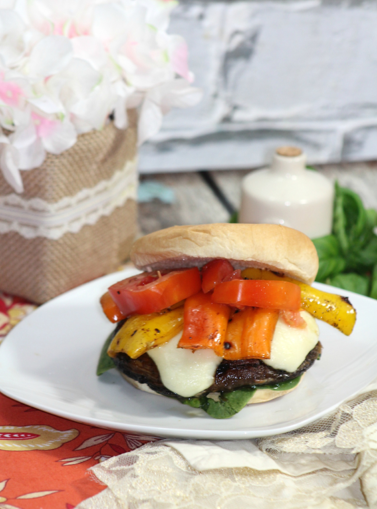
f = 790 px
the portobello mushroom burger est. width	131 millimeters
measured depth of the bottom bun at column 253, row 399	430 millimeters
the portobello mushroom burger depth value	426 millimeters
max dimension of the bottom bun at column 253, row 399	94 millimeters
